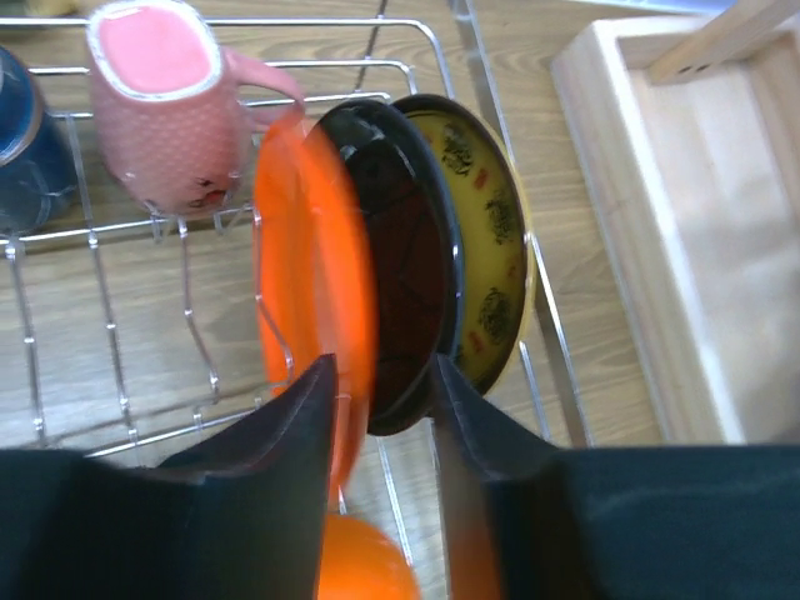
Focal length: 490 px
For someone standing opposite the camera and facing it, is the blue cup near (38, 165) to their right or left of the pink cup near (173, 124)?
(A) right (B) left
(A) right
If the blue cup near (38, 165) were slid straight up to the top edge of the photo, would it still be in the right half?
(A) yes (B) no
(B) no
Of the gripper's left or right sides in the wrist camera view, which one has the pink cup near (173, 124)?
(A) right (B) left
(B) left
